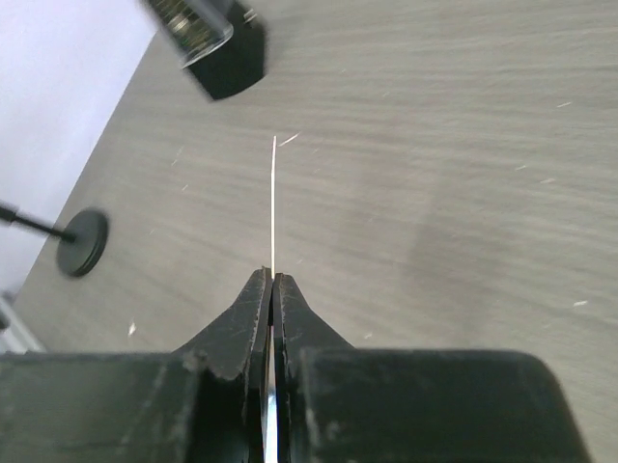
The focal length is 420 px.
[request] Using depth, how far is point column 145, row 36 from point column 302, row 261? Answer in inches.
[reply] Measured in 3D, the distance from point column 145, row 36 to point column 302, row 261 is 24.4 in.
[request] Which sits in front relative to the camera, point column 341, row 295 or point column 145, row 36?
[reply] In this photo, of point column 341, row 295 and point column 145, row 36, the one closer to the camera is point column 341, row 295.
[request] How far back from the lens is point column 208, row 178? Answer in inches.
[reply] In this image, the depth of point column 208, row 178 is roughly 20.3 in.
